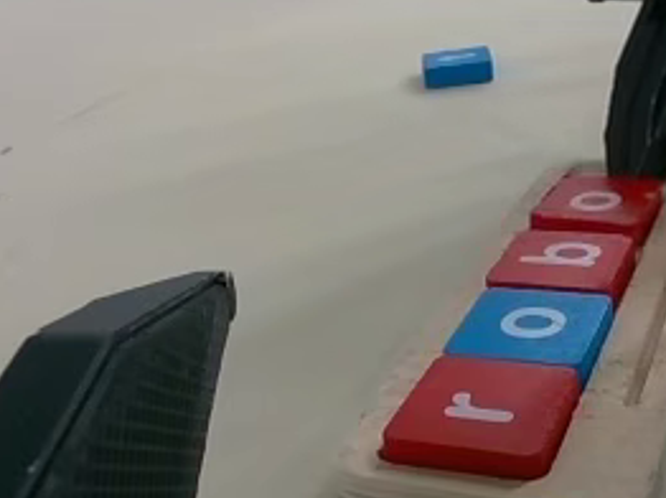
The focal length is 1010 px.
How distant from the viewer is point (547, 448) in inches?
7.09

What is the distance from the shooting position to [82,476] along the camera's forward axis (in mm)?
69

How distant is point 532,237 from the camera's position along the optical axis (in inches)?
10.16

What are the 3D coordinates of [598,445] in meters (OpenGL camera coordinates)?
(0.051, -0.038, -0.185)

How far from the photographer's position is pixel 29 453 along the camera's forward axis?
67mm

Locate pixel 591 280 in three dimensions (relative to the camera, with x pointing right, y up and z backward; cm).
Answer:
(6.1, -0.7, -23.0)

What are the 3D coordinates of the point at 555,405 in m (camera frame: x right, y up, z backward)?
(0.043, -0.030, -0.189)

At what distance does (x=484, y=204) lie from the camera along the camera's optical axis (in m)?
0.324

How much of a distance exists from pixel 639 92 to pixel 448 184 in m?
0.086

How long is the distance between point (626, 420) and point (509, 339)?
33 millimetres

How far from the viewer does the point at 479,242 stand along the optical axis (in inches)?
11.80

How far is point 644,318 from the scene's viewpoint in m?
0.223

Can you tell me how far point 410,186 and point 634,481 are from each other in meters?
0.186

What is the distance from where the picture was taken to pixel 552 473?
181 mm

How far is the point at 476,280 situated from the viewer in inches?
10.26
